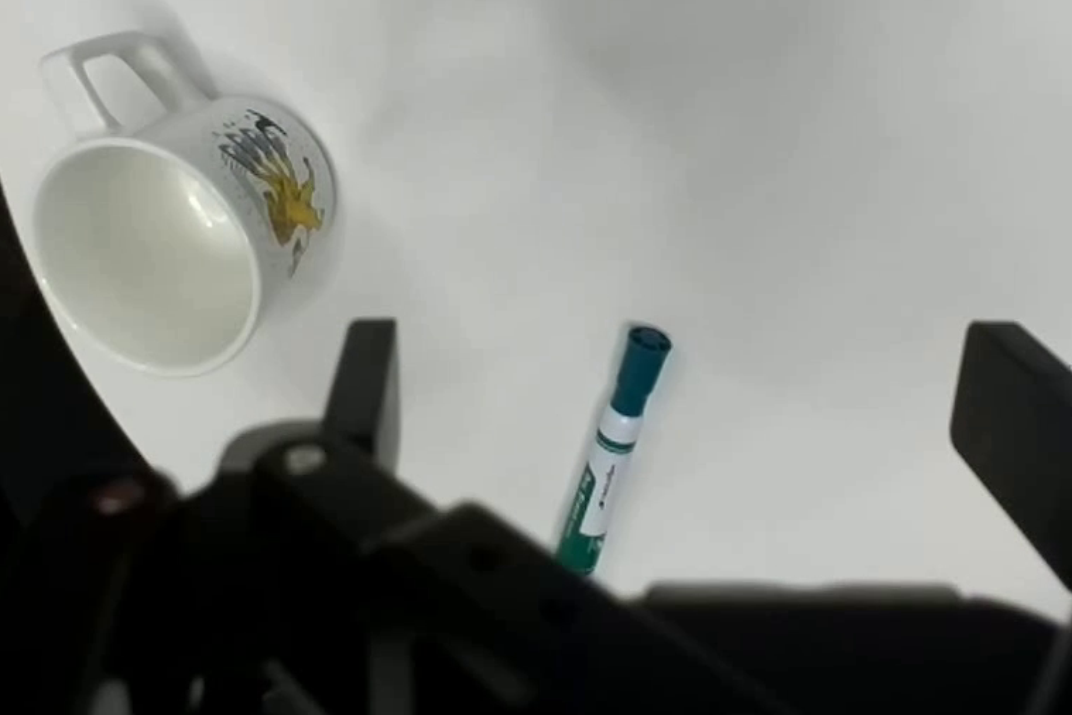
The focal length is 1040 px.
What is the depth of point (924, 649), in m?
0.09
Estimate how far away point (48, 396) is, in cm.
88.9
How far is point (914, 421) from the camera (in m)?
0.41
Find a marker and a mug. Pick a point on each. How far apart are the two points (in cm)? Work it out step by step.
Marker: pixel (644, 352), depth ≈ 41.6 cm
Mug: pixel (136, 253), depth ≈ 41.7 cm
Offset in the image plane ≈ 20.8 cm
Depth offset = 41.7 − 41.6 = 0.1 cm
Total distance = √(offset in the image plane² + depth offset²) = √(20.8² + 0.1²) = 20.8 cm
